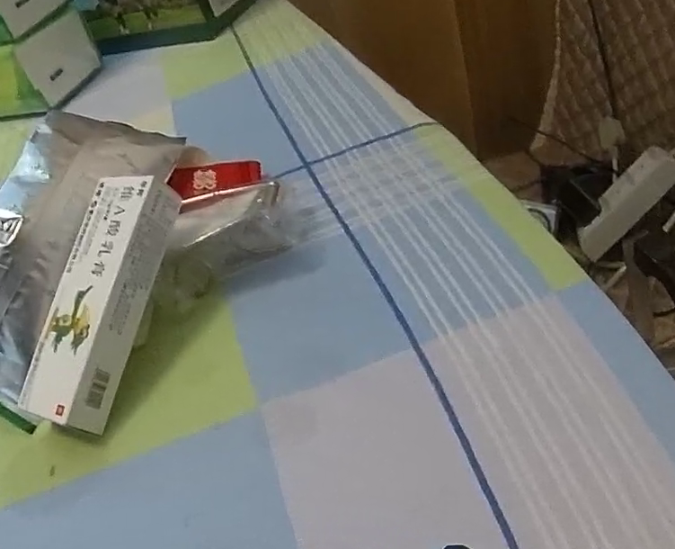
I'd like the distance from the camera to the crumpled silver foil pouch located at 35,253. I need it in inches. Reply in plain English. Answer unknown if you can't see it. Approximately 12.4 inches.
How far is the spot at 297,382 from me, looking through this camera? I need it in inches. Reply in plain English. 11.7 inches, roughly.
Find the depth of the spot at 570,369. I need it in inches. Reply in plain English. The depth is 10.6 inches.
